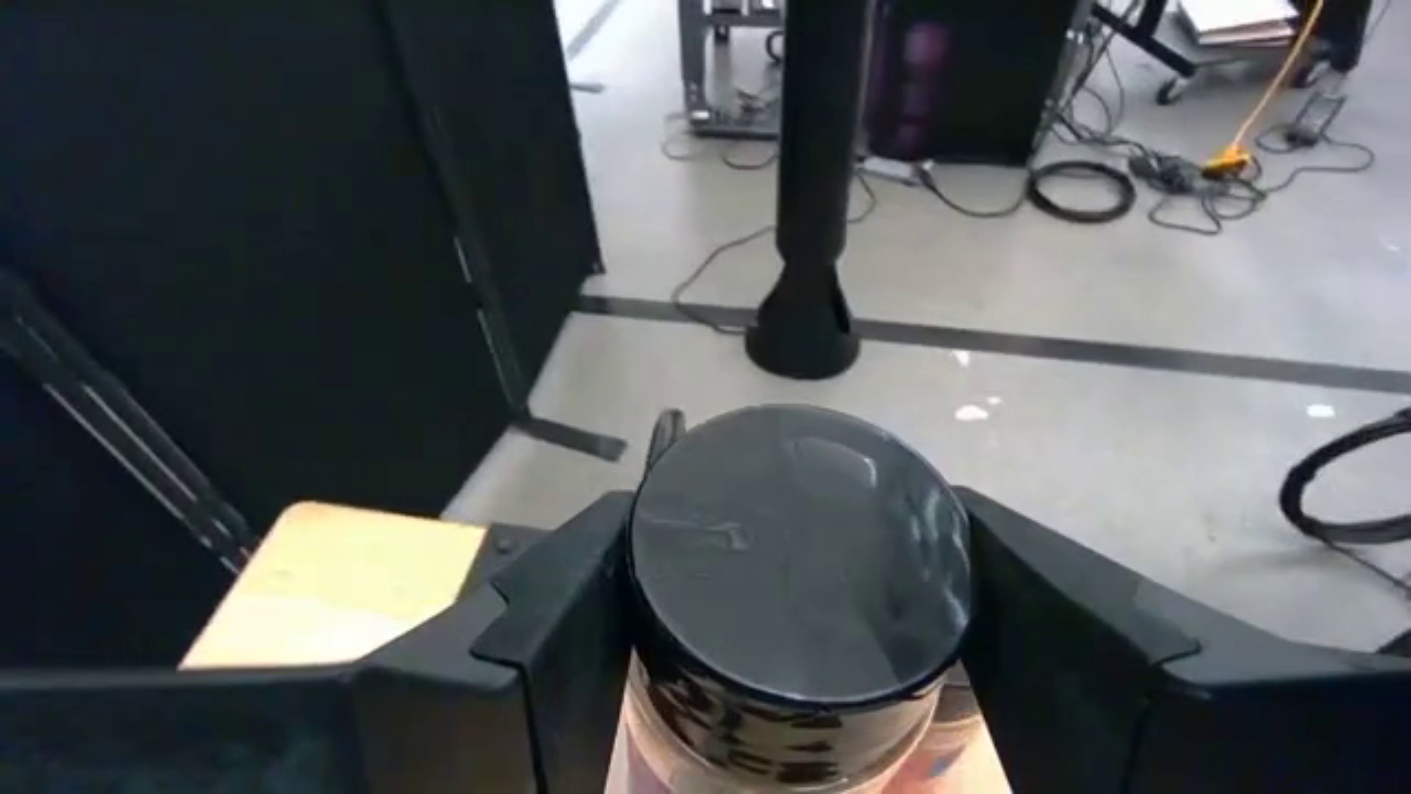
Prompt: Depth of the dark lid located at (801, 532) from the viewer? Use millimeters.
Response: 88 millimeters.

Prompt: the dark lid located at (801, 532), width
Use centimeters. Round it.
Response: 4 centimeters.

